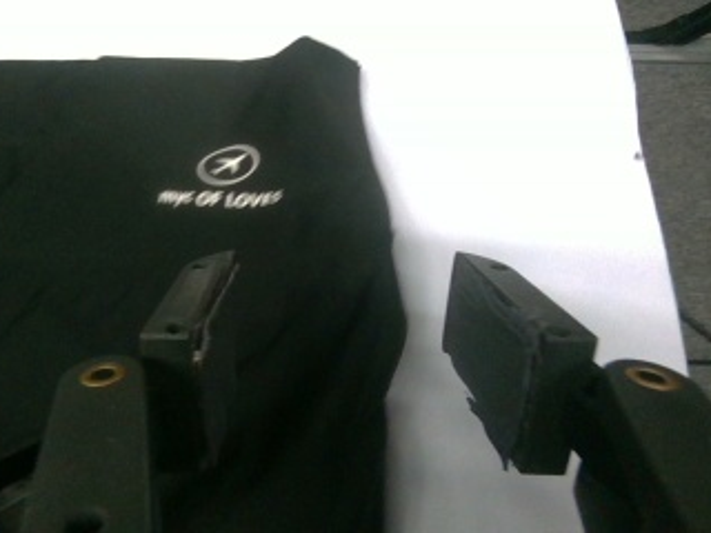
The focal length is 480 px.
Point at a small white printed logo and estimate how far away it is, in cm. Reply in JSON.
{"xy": [227, 180], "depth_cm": 18.5}
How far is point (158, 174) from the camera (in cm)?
19.2
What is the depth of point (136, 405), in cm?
6.3
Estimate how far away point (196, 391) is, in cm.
7.4
